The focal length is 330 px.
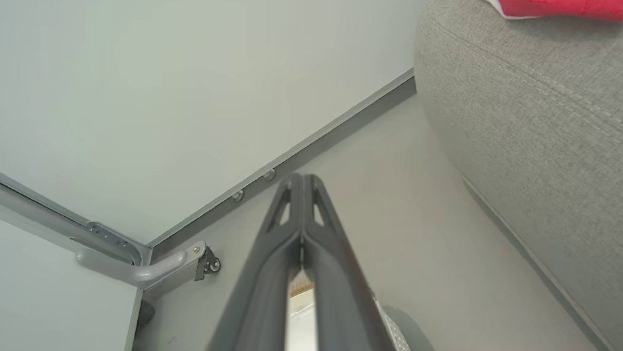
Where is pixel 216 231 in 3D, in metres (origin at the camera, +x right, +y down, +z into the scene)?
(-0.261, 0.155, 0.893)

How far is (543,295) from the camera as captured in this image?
1.427 feet

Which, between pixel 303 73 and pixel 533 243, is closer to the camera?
pixel 533 243

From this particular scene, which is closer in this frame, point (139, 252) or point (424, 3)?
point (424, 3)

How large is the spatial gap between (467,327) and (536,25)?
39.1 centimetres

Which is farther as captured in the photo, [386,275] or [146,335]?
[146,335]

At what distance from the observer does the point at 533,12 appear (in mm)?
212

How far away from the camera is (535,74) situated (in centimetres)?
22.6

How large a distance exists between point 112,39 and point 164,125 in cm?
19.4

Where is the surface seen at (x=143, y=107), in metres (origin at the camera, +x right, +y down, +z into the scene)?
(-0.341, -0.138, 0.632)

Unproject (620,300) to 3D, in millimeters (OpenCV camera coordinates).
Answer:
(199, 81, 219)

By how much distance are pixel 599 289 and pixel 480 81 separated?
0.172 m

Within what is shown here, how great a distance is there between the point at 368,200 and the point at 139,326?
0.682 metres

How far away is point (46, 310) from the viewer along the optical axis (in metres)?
0.590

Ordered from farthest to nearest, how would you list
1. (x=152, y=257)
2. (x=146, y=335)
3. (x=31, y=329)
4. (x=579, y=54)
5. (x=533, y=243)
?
(x=152, y=257), (x=146, y=335), (x=31, y=329), (x=533, y=243), (x=579, y=54)

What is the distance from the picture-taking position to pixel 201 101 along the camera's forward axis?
0.653 m

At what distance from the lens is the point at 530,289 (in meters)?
0.446

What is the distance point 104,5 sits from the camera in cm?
49.6

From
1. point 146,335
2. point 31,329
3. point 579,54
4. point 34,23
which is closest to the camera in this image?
point 579,54

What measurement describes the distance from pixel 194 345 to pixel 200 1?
69.7 centimetres

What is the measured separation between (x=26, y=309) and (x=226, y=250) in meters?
0.410

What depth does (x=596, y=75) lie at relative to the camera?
193mm

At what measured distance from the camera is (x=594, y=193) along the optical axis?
0.653 ft
